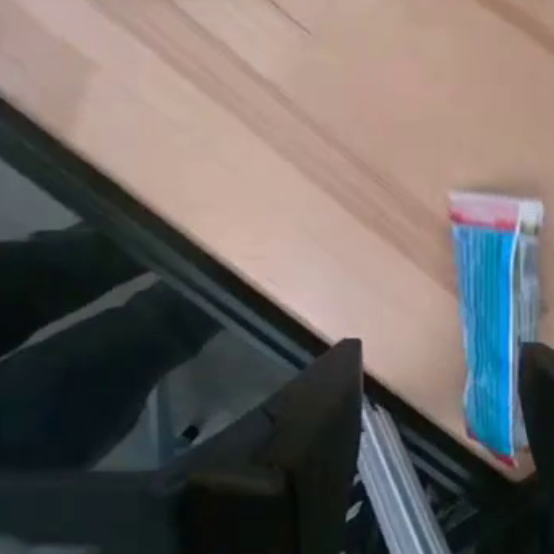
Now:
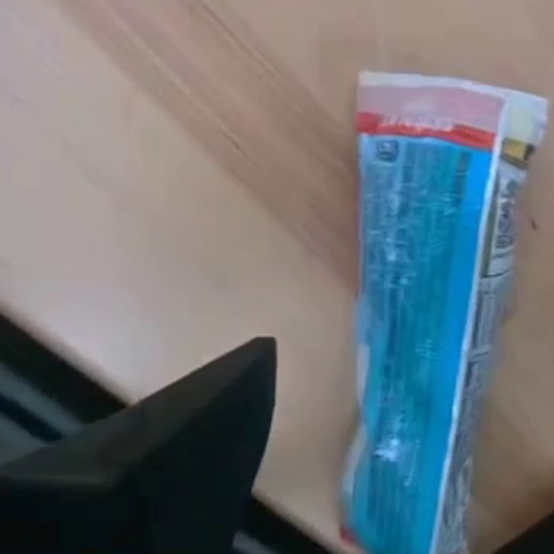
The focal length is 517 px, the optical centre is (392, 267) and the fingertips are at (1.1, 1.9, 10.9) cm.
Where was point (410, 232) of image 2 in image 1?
[479, 272]
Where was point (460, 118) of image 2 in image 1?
[498, 214]
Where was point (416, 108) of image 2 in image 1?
[477, 210]
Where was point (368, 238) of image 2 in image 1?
[460, 275]
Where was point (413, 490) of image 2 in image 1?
[496, 404]
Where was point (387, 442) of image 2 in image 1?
[481, 377]
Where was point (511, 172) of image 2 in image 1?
[527, 239]
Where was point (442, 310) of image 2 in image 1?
[498, 310]
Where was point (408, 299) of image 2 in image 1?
[482, 305]
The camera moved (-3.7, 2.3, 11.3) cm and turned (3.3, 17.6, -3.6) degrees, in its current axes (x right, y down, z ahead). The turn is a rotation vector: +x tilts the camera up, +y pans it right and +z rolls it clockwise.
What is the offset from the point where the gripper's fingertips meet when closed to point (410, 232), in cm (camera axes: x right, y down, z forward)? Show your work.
Match in image 1: (479, 272)
Lens distortion: small
Corrected for the turn = (479, 272) rotated by (-3.3, -17.6, 3.6) degrees = (318, 302)
Disparity in x = 318 - 410 = -92 px
Pixels from centre = 318 - 392 = -74 px
Depth = (focal length · move right - pixels from centre · move ahead) / disparity = (517 · (-3.7) - (-74) · 11.3) / (-92) = (-1912.9 - (-836.2)) / (-92) = -1076.7 / (-92) = 11.7 cm
Right of the camera = (x - centre x) · depth / focal length = (410 - 392) · 11.7 / 517 = 0.4 cm
Down from the camera = (y - centre y) · depth / focal length = (232 - 267) · 11.7 / 517 = -0.8 cm
From the fingertips = (right, down, depth) - fingertips = (0.4, -0.8, 11.7) - (1.1, 1.9, 10.9) = (-0.7, -2.7, 0.8) cm
Is that point where the fingertips would close? no
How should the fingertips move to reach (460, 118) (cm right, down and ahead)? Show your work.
Match in image 1: (498, 214)
Lens distortion: small
Corrected for the turn = (498, 214) rotated by (-3.3, -17.6, 3.6) degrees = (340, 246)
Disparity in y = 246 - 118 = 128 px
Pixels from centre = 246 - 267 = -21 px
Depth = (focal length · move down - pixels from centre · move ahead) / disparity = (517 · 2.3 - (-21) · 11.3) / 128 = (1189.1 - (-237.3)) / 128 = 1426.4 / 128 = 11.1 cm
Right of the camera = (x - centre x) · depth / focal length = (460 - 392) · 11.1 / 517 = 1.5 cm
Down from the camera = (y - centre y) · depth / focal length = (118 - 267) · 11.1 / 517 = -3.2 cm
From the fingertips = (right, down, depth) - fingertips = (1.5, -3.2, 11.1) - (1.1, 1.9, 10.9) = (0.4, -5.1, 0.2) cm
Is that point where the fingertips would close? no
